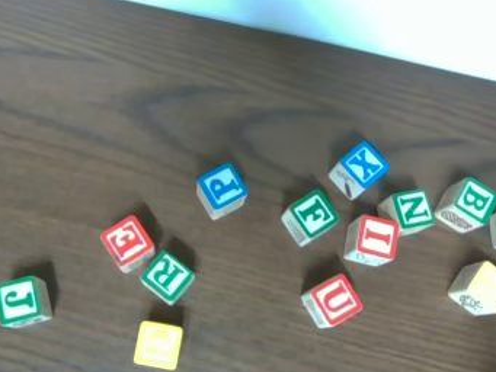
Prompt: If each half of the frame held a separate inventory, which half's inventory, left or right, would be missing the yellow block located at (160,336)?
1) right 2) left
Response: 1) right

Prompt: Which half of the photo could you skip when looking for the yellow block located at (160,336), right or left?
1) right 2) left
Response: 1) right

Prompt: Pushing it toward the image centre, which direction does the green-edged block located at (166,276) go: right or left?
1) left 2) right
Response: 2) right

